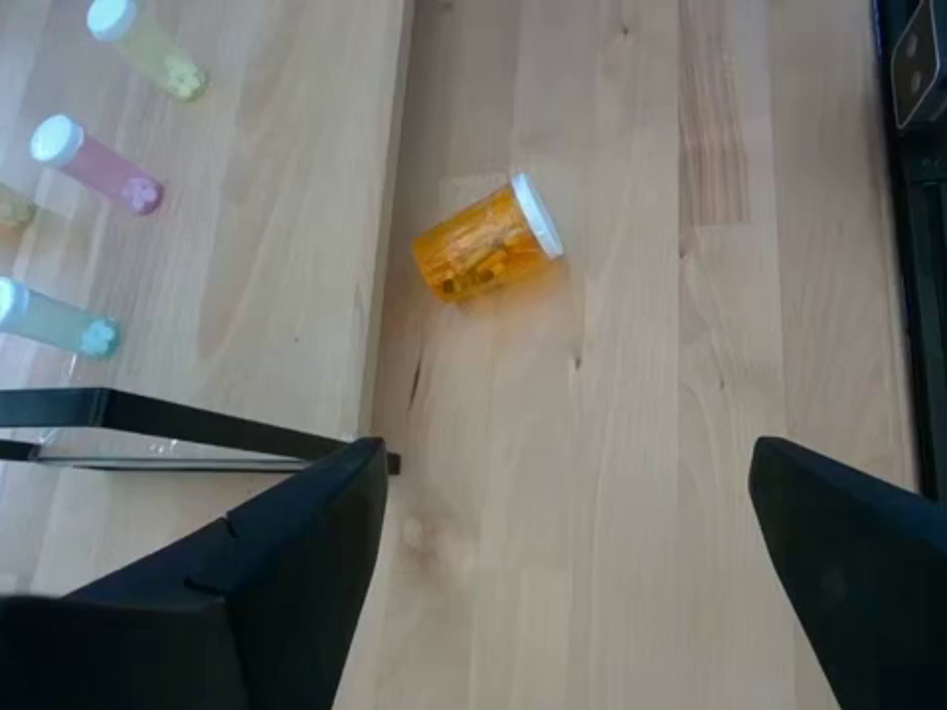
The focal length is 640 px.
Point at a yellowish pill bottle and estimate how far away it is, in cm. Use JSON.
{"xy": [493, 244], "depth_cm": 31.4}
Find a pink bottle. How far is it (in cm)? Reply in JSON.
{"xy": [68, 149], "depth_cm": 32.3}
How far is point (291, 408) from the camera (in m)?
0.311
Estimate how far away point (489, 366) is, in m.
0.337
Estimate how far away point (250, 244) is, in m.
0.347
